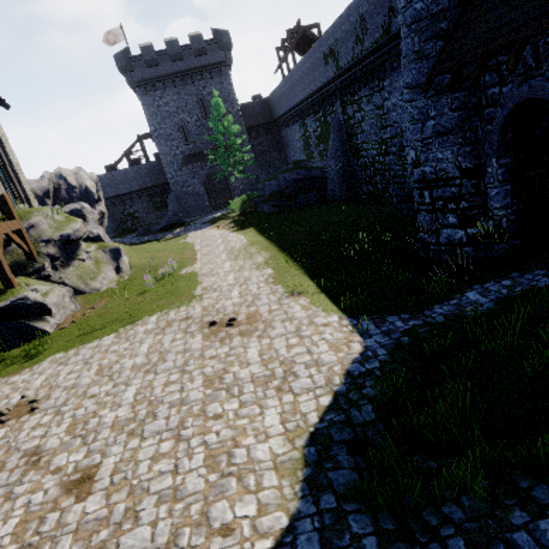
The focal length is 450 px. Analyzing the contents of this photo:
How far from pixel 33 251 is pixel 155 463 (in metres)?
15.7

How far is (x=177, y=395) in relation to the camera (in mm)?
9118

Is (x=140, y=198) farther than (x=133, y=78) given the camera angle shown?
Yes

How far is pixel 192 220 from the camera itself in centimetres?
4755

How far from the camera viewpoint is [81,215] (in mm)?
25519

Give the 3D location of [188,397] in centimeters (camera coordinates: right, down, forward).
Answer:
(-168, 246, 891)

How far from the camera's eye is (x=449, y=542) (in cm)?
448

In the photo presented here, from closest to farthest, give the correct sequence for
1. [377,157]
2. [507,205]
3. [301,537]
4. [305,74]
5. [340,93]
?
1. [301,537]
2. [507,205]
3. [377,157]
4. [340,93]
5. [305,74]

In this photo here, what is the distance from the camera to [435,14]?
12.6m

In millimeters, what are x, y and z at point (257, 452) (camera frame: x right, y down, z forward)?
(-247, 2704, 6597)

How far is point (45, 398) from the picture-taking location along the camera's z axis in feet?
36.0

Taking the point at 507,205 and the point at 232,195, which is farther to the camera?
the point at 232,195

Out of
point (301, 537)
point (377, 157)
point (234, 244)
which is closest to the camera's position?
point (301, 537)

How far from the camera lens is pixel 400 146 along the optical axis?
21430mm

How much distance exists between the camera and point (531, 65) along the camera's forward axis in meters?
10.0

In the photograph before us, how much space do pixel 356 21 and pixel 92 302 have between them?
1937cm

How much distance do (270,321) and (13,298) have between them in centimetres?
1003

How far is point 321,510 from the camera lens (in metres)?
5.22

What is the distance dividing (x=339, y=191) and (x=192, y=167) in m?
24.1

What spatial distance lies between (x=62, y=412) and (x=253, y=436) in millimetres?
5110

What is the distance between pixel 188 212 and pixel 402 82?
42.3 metres

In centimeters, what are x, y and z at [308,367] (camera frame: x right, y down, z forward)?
(71, 191, 896)

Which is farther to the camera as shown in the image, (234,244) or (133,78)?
(133,78)
